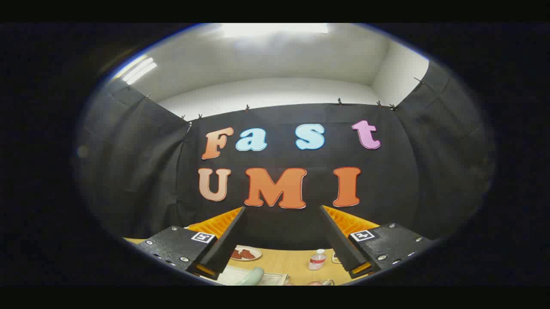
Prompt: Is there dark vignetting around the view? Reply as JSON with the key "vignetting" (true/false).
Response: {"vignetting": true}

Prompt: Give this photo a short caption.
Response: Gripper facing colourful letters on black cloth

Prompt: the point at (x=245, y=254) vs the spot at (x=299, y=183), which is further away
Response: the spot at (x=299, y=183)

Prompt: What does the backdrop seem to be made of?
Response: It seems to be made of fabric.

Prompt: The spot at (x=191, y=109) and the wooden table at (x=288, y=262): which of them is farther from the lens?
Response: the spot at (x=191, y=109)

